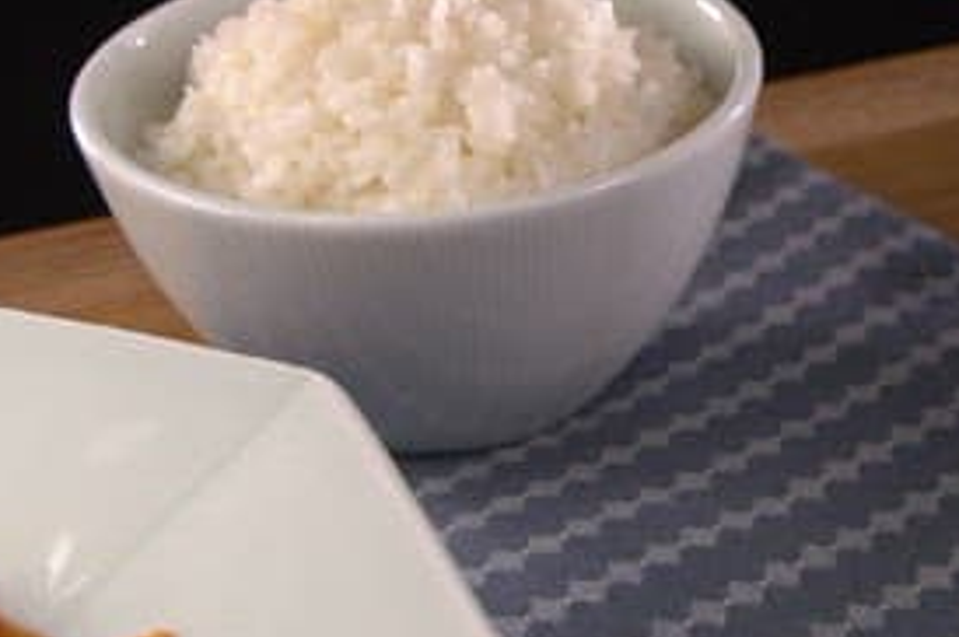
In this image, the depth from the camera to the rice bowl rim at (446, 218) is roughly sixty-three centimetres.
